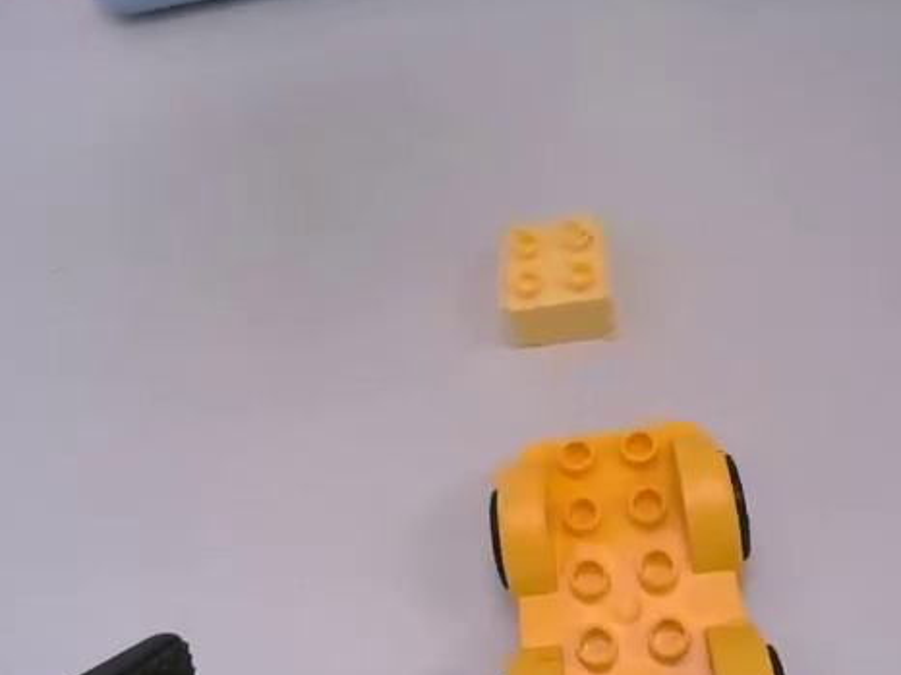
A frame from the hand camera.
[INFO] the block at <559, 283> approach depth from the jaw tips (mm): 151
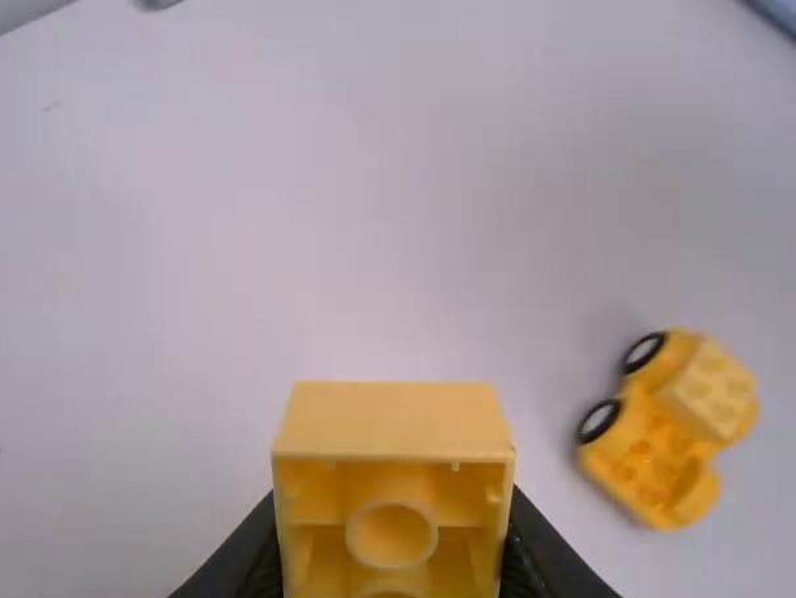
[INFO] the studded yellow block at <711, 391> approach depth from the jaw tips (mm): 125
